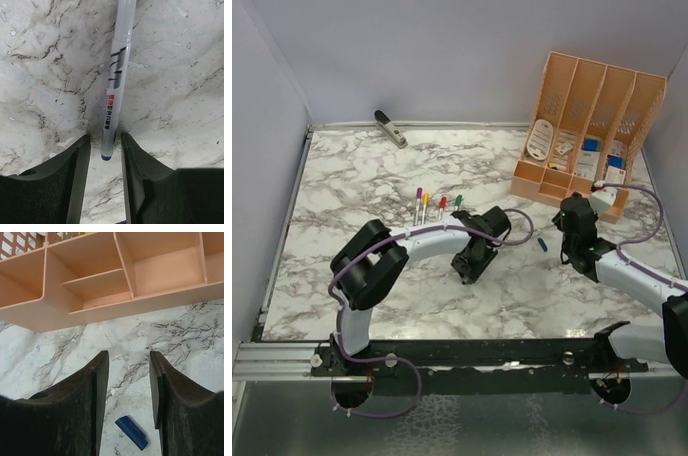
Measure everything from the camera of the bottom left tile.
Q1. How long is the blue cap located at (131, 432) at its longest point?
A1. Looks like 3.9 centimeters.

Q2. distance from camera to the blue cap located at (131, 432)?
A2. Maybe 22.6 centimeters.

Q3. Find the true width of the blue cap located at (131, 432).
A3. roughly 1.4 centimeters

